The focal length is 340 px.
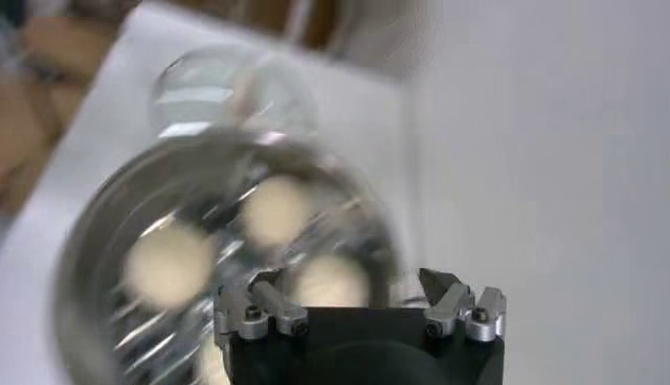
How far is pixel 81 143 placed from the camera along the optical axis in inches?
19.79

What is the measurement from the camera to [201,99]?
1.944ft

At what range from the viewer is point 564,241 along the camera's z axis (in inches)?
14.52

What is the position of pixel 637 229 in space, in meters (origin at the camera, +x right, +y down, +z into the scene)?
(0.267, 0.032, 0.304)

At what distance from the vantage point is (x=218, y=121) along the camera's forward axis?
586 mm

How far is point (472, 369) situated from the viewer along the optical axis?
12.8 cm

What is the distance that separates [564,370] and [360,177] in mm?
404

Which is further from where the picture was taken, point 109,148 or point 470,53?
point 470,53

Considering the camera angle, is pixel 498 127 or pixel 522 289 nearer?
pixel 522 289

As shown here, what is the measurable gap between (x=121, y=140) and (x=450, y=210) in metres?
0.543

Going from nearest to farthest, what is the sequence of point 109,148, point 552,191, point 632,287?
1. point 632,287
2. point 552,191
3. point 109,148

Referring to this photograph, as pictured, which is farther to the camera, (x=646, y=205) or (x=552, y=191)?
(x=552, y=191)

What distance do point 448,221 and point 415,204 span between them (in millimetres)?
78

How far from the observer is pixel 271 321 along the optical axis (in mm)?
151

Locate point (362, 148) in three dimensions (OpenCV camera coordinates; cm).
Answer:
(4.6, -8.9, 66.3)

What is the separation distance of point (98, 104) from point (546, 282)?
0.675 m

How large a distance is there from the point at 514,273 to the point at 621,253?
129 mm

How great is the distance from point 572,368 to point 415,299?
249 millimetres

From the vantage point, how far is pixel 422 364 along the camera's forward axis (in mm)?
123

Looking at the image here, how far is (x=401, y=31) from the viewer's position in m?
0.974

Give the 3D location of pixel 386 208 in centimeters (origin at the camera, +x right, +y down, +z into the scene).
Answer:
(8.7, 2.7, 62.2)

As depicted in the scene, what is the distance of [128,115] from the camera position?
1.778 feet

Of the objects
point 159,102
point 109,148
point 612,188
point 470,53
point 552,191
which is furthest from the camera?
point 470,53
